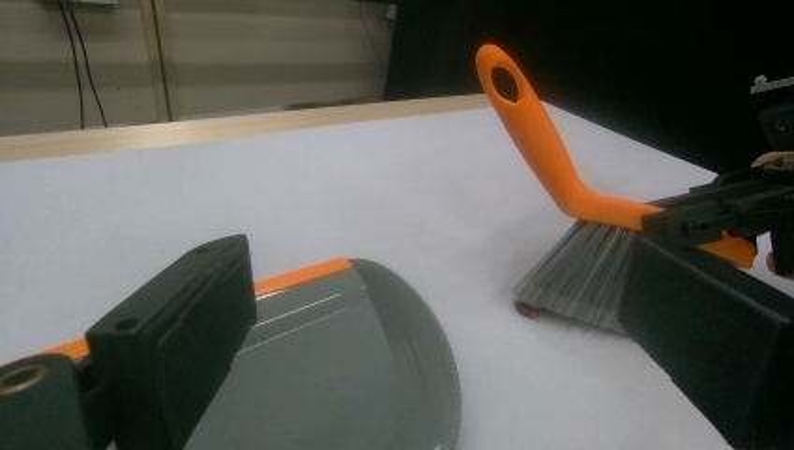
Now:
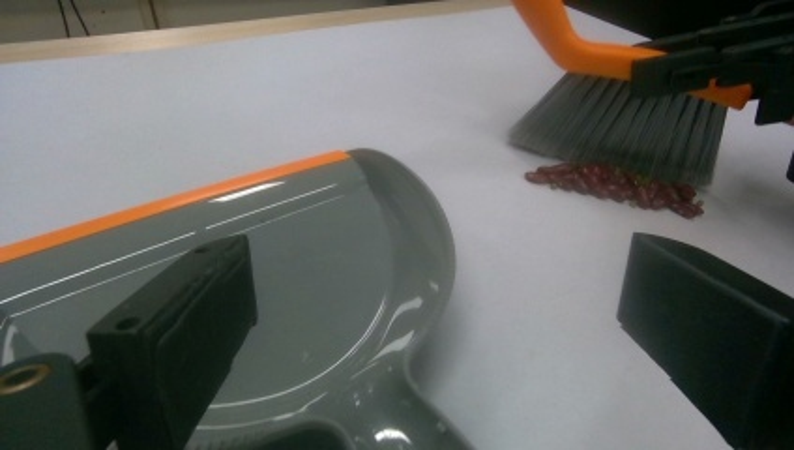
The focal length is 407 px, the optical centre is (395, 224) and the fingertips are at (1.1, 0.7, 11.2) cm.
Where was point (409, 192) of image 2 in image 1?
[412, 309]
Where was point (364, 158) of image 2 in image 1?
[365, 268]
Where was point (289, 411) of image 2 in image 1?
out of view
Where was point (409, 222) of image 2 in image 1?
[412, 341]
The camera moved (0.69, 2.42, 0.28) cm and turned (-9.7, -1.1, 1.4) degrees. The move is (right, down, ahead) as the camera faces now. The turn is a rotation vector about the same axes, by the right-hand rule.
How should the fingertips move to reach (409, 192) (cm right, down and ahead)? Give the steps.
In image 1: (412, 309)
Lens distortion: small
Corrected for the turn = (412, 309) rotated by (9.7, 1.1, -1.4) degrees = (421, 238)
Disparity in y = 238 - 192 = 46 px
Pixels from centre = 238 - 224 = 14 px
Depth = (focal length * move down - pixels from centre * move ahead) / disparity = (407 * 2.42 - 14 * 0.28) / 46 = (984.94 - 3.92) / 46 = 981.02 / 46 = 21.3 cm
Right of the camera = (x - centre x) * depth / focal length = (409 - 395) * 21.3 / 407 = 0.7 cm
Down from the camera = (y - centre y) * depth / focal length = (192 - 224) * 21.3 / 407 = -1.7 cm
Offset = (right, down, depth) - fingertips = (0.7, -1.7, 21.3) - (1.1, 0.7, 11.2) = (-0.4, -2.4, 10.1) cm
Between the fingers? no
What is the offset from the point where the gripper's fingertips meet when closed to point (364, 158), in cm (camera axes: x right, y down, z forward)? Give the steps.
In image 1: (365, 268)
Lens distortion: small
Corrected for the turn = (365, 268) rotated by (9.7, 1.1, -1.4) degrees = (373, 200)
Disparity in y = 200 - 158 = 42 px
Pixels from centre = 200 - 224 = -24 px
Depth = (focal length * move down - pixels from centre * move ahead) / disparity = (407 * 2.42 - (-24) * 0.28) / 42 = (984.94 - (-6.72)) / 42 = 991.66 / 42 = 23.6 cm
Right of the camera = (x - centre x) * depth / focal length = (364 - 395) * 23.6 / 407 = -1.8 cm
Down from the camera = (y - centre y) * depth / focal length = (158 - 224) * 23.6 / 407 = -3.8 cm
Offset = (right, down, depth) - fingertips = (-1.8, -3.8, 23.6) - (1.1, 0.7, 11.2) = (-2.9, -4.5, 12.4) cm
Between the fingers? no
